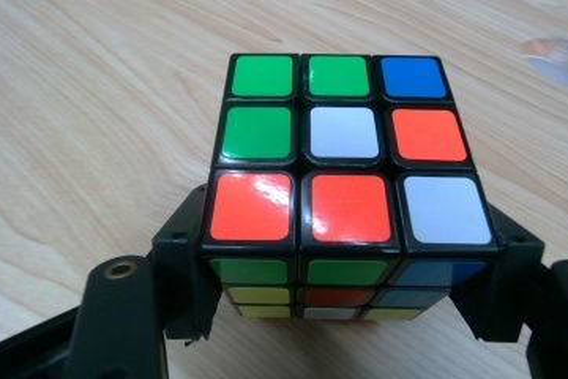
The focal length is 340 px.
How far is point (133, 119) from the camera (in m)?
0.159
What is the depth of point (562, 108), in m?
0.186
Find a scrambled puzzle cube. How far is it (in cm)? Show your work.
Pixel: (347, 225)
Edge pixels: (208, 184), (481, 189)
Size in pixels = √((481 − 208)² + (189 − 184)²) = 273 px
Actual size ≈ 5.8 cm
Distance = focal length × actual size ÷ size in pixels = 340 × 5.8 ÷ 273 = 7.2 cm
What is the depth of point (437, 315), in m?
0.122
